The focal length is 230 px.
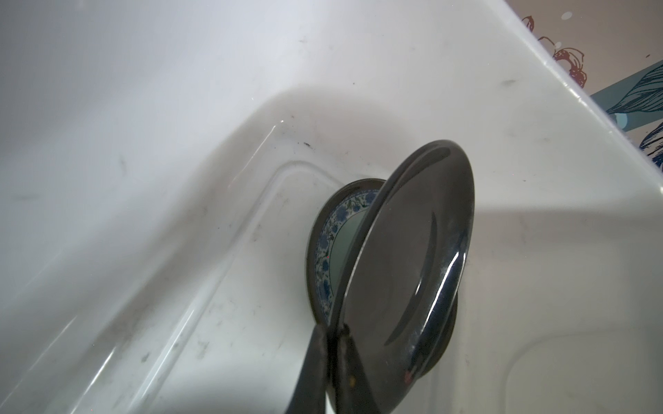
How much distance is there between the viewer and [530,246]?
0.699 ft

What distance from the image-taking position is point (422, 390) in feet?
0.63

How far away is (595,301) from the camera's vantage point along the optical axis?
16.8 centimetres

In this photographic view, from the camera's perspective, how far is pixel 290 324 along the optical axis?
164 millimetres

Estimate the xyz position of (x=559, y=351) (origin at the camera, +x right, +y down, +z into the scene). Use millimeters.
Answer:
(170, 104, 172)

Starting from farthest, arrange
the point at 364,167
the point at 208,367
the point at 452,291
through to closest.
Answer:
the point at 364,167, the point at 452,291, the point at 208,367

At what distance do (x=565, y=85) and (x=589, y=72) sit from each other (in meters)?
0.40

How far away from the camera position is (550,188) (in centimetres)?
18.3

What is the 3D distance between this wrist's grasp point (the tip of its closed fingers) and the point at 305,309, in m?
0.08

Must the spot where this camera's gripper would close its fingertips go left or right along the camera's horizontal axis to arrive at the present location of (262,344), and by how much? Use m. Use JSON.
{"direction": "left", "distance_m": 0.043}

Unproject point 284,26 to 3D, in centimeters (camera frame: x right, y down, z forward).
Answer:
(-2.5, -9.2, 13.0)

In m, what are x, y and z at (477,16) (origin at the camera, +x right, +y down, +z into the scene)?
(0.077, -0.091, 0.122)

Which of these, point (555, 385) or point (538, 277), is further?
point (538, 277)

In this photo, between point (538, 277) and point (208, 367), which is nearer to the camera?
point (208, 367)

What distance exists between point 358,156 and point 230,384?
0.619 ft

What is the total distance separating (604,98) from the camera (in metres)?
0.39

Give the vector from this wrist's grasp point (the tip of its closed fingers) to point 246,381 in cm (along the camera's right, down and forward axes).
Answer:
(-5.1, 5.2, 4.9)

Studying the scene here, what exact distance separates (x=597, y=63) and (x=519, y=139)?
0.39 m

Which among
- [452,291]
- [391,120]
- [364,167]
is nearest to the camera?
[452,291]

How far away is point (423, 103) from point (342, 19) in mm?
74

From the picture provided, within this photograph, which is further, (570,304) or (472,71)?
(570,304)

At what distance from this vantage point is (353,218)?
0.666ft

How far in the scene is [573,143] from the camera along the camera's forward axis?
0.15m

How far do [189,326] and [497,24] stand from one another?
0.767ft

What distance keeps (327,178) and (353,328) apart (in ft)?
0.43

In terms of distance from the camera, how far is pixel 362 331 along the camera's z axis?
0.11 metres

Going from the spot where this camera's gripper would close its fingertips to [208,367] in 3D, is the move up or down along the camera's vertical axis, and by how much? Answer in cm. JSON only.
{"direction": "down", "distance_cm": 4.1}
